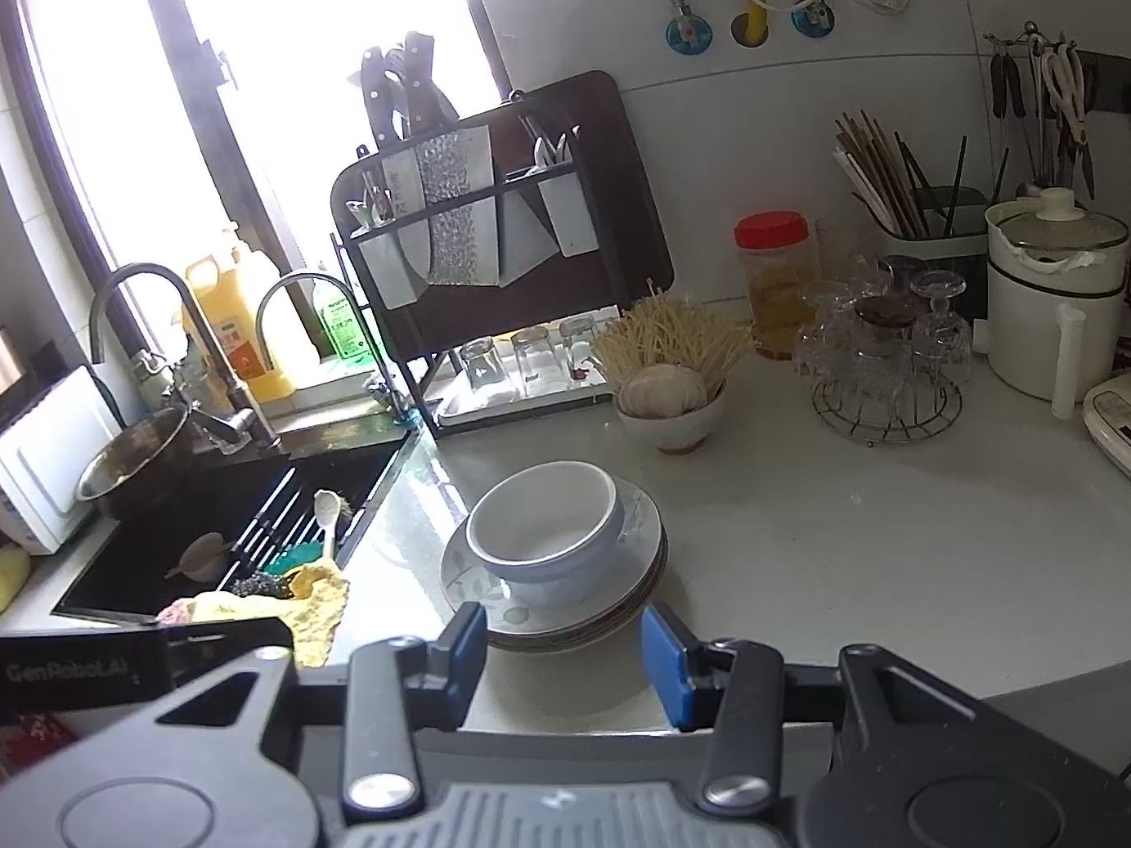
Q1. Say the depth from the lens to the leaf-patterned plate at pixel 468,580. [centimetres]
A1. 50.0 cm

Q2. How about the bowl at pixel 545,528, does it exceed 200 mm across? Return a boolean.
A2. False

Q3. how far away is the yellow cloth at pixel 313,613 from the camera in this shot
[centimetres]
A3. 58.1 cm

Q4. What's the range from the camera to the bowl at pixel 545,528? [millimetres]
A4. 509 mm

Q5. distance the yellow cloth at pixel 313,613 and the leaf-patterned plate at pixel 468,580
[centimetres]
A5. 20.5 cm

